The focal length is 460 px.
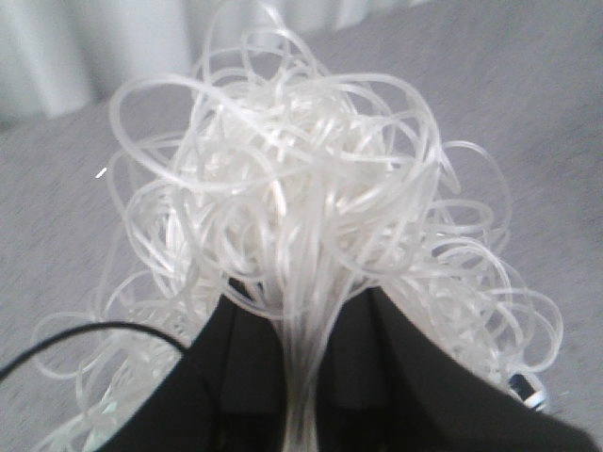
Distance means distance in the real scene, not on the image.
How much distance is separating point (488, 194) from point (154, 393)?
0.52 meters

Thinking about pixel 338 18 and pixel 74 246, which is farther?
pixel 338 18

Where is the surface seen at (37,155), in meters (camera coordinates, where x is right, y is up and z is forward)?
(-0.302, 0.056, 0.530)

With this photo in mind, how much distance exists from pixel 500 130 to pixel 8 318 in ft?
1.91

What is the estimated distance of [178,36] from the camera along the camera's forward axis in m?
0.58

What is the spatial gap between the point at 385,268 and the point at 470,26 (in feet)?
2.33

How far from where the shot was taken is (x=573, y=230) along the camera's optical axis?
0.51 metres

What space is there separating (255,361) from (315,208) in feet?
0.12

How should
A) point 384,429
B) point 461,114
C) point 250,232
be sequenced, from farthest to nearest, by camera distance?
1. point 461,114
2. point 250,232
3. point 384,429

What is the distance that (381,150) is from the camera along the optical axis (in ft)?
0.42

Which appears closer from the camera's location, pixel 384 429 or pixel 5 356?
pixel 384 429

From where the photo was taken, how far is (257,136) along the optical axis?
13.0 cm

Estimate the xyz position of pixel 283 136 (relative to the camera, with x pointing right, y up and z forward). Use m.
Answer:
(-0.005, 0.019, 0.128)

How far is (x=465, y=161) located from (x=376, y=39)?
24.5 cm

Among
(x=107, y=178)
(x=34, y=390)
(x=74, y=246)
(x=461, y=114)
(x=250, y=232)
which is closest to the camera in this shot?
(x=250, y=232)

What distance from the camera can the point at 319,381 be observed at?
0.09m

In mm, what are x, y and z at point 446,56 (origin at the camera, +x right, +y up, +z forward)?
(207, 213, 668)

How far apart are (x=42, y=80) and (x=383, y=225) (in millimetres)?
591

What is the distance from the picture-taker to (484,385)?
7.1 centimetres

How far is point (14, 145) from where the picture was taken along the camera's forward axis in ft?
1.76

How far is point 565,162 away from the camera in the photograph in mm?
567

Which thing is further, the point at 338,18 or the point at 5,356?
the point at 338,18

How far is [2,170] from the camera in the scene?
51.4cm
